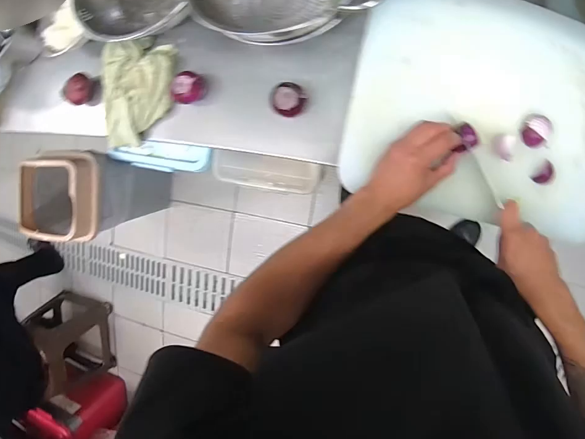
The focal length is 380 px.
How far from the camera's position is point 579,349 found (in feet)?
1.017

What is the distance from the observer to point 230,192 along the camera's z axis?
4.733ft

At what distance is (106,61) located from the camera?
575 mm

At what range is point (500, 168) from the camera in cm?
44.3

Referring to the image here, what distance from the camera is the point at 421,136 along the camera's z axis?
42.1 cm

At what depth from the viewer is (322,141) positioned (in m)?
0.551

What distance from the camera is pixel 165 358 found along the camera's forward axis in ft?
0.915

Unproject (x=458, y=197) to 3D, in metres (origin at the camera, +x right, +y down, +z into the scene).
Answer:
(0.214, -0.032, 0.462)

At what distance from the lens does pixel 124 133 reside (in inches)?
23.13

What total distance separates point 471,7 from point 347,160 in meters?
0.292

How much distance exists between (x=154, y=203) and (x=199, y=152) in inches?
18.32

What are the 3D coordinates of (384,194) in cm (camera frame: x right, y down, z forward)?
(10.8, -3.0, 44.2)

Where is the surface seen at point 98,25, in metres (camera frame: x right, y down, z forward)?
(-0.331, -0.323, 0.514)

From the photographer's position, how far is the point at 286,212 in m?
1.419
